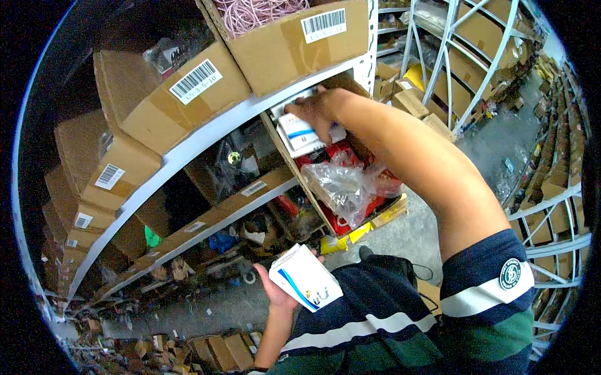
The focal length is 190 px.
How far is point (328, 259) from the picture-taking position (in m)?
1.370

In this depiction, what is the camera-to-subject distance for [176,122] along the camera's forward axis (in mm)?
181

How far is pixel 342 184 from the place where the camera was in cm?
35.0

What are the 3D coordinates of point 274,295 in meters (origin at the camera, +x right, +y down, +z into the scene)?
(-0.063, 0.240, 0.359)

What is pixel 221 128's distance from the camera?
252 millimetres

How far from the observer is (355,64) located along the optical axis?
255 mm

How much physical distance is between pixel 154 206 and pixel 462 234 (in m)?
0.625

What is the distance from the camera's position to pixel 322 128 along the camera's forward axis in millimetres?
359

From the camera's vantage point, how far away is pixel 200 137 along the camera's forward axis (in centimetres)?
25.1

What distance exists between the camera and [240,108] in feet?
0.803

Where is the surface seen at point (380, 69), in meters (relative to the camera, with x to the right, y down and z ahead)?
(0.796, -1.181, 1.621)

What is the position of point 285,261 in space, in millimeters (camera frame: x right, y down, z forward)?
(-33, 143, 331)

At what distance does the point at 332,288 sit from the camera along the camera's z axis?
1.109 feet
